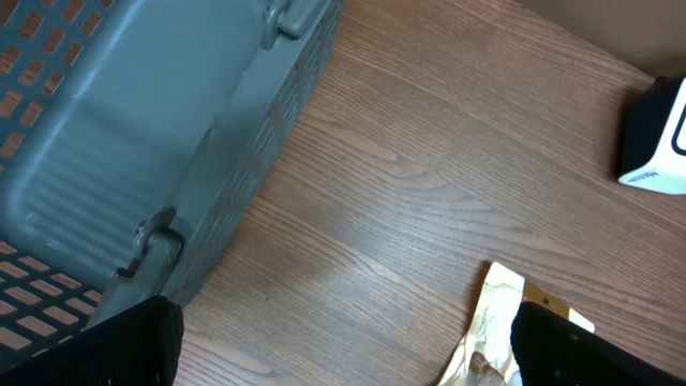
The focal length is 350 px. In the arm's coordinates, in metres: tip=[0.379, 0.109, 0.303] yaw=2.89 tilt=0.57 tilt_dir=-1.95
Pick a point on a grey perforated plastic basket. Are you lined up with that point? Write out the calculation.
Grey perforated plastic basket: at (155, 89)
Spot straight below the gripper: (321, 251)
Error right in the picture ≈ -0.190 m
Error up in the picture ≈ 0.181 m
Picture right, in the arm's axes = (cos(yaw), sin(yaw)) = (cos(2.89), sin(2.89)) = (-0.969, 0.249)
Picture up, in the arm's axes = (-sin(yaw), cos(yaw)) = (-0.249, -0.969)
Move = error right * picture right + error up * picture up = -0.190 * (-0.969, 0.249) + 0.181 * (-0.249, -0.969) = (0.139, -0.223) m
Target = tip + move = (0.379, 0.109) + (0.139, -0.223) = (0.518, -0.114) m
Distance to move = sqrt(0.139^2 + (-0.223)^2) = 0.263 m
Lined up (within 0.02 m)? 0.263 >= 0.02, so no
